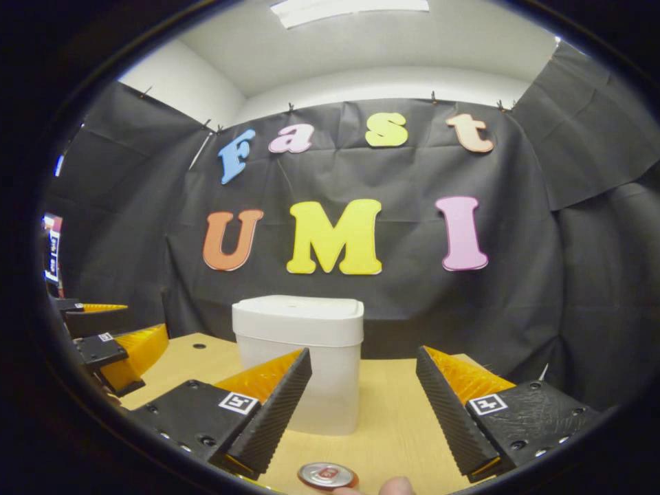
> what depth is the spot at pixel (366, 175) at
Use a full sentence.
The distance between the lens and the spot at pixel (366, 175) is 0.828 m.
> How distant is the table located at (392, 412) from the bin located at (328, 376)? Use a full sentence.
Taking depth into account, the bin located at (328, 376) and the table located at (392, 412) are 0.262 m apart.
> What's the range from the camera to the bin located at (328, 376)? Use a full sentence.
In camera coordinates, the bin located at (328, 376) has a depth of 0.274 m.
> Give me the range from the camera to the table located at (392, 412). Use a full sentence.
Relative to the camera, the table located at (392, 412) sits at a depth of 0.350 m.
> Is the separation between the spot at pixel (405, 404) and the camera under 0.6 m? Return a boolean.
True
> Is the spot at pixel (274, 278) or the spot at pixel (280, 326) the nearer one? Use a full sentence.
The spot at pixel (274, 278) and the spot at pixel (280, 326) differ in depth, and the closer of them is the spot at pixel (280, 326).
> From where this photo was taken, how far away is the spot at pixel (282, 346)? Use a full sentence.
The distance between the lens and the spot at pixel (282, 346) is 0.280 m.
